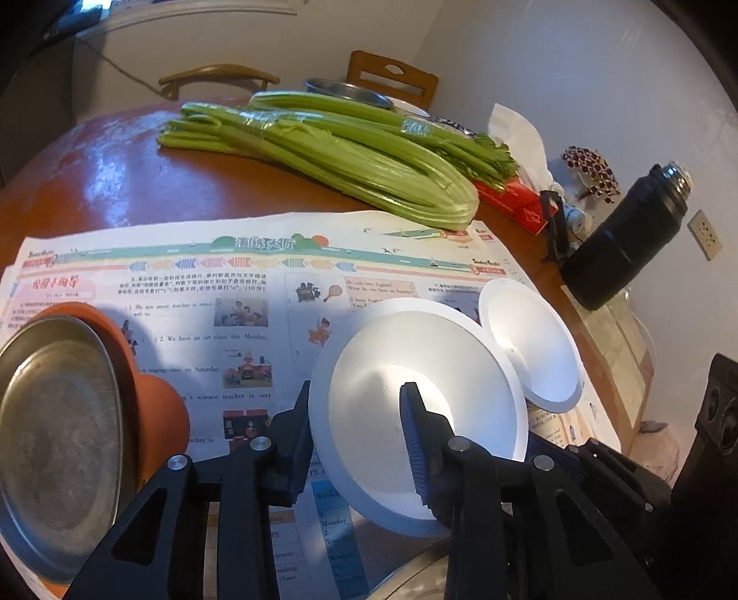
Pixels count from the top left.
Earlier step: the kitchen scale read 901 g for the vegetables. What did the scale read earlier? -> The scale read 901 g.
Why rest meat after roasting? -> Resting lets the juices settle back through the meat, so less is lost when it is cut.
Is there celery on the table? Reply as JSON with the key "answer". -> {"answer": "yes"}
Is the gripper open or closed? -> The gripper is open.
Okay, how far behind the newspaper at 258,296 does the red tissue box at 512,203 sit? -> 209 mm
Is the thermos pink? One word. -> No
